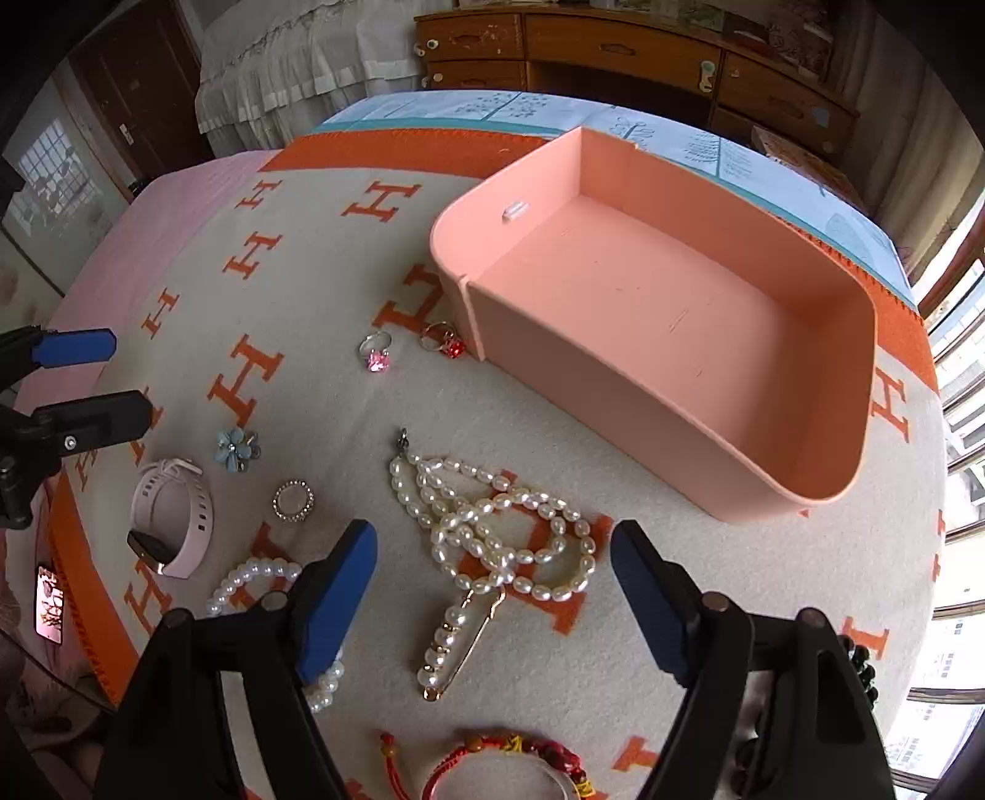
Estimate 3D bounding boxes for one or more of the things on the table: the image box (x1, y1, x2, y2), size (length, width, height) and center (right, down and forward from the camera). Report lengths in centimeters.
blue flower ring: [214, 426, 261, 473]; [2.1, 1.9, 1.6]; [-11.7, 2.2, 14.4] cm

